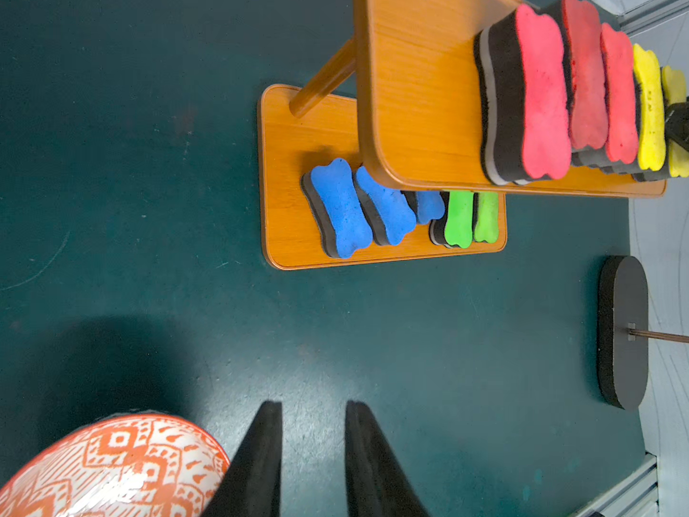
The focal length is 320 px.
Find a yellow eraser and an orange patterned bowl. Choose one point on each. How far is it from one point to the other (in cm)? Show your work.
Yellow eraser: pixel (652, 148), depth ≈ 18.4 cm
Orange patterned bowl: pixel (130, 477), depth ≈ 19.3 cm
Offset across the image ≈ 35.7 cm
Depth offset = 19.3 − 18.4 = 0.9 cm
Distance = √(offset across the image² + depth offset²) = √(35.7² + 0.9²) = 35.7 cm
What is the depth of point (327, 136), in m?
0.269
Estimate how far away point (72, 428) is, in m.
0.189
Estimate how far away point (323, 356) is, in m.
0.266
